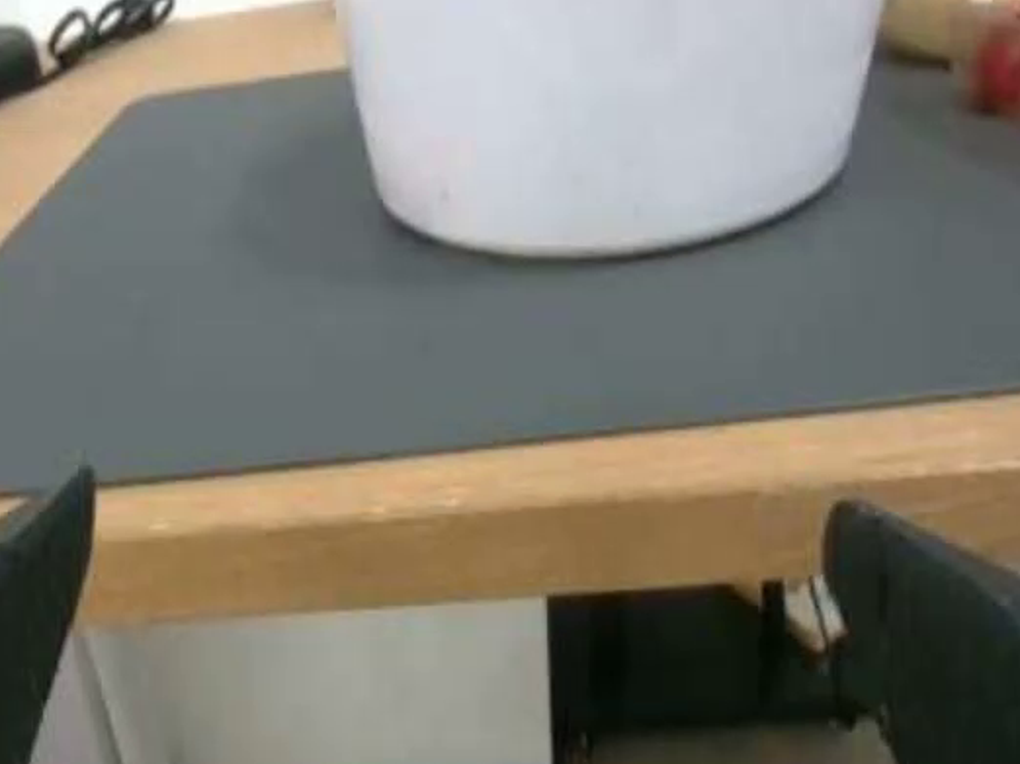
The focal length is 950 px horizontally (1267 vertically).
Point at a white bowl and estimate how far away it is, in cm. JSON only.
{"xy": [608, 22], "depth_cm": 30.2}
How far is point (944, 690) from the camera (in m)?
0.10
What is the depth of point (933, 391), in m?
0.26
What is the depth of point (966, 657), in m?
0.10
